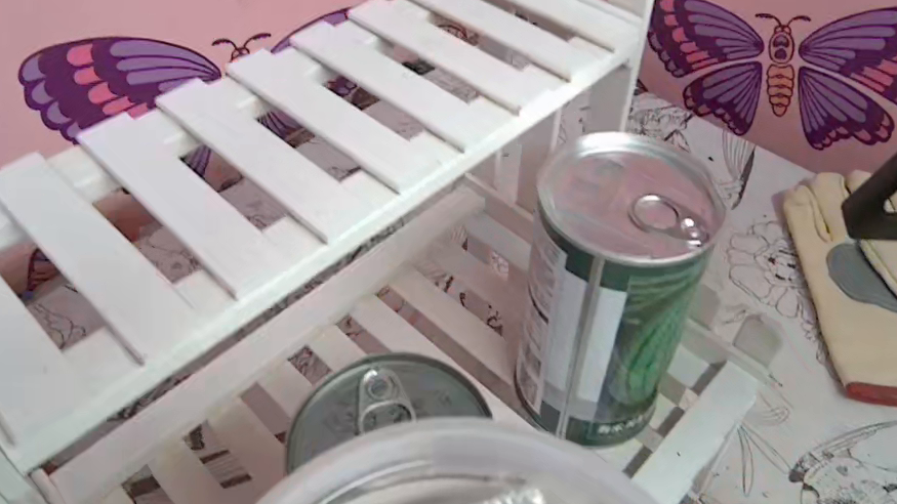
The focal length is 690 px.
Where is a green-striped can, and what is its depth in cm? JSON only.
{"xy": [626, 200], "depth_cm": 27.4}
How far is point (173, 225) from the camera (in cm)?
21.1
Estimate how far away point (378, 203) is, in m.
0.227
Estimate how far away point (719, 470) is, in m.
0.473
